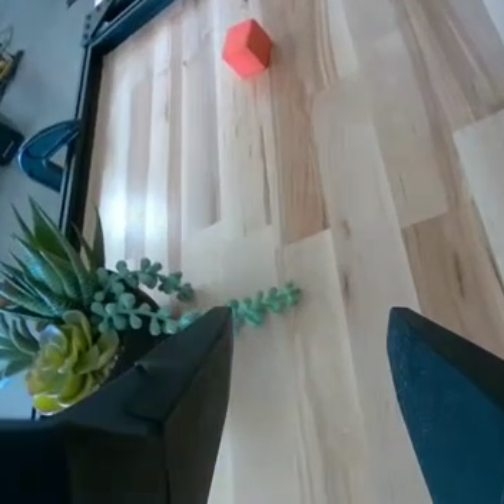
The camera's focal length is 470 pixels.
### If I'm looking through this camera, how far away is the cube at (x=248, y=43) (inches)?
15.3 in

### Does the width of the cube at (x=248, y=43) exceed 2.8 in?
No

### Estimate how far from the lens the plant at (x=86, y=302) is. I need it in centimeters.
30.4 cm

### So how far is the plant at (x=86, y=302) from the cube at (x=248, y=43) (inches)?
9.7 in

